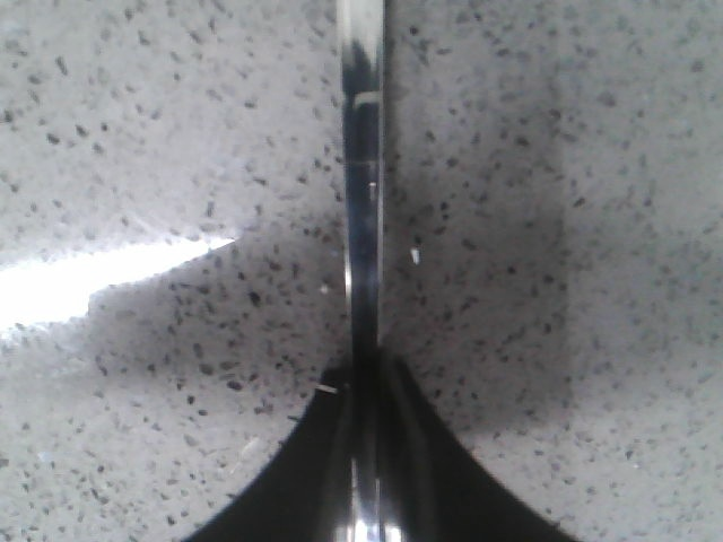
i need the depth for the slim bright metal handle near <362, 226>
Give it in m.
0.11 meters
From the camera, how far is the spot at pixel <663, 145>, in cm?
12 centimeters
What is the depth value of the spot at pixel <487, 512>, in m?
0.07 meters
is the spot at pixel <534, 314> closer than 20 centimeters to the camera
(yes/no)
yes
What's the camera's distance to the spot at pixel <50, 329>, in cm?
11 centimeters
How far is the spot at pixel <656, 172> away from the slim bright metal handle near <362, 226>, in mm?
63 millimeters
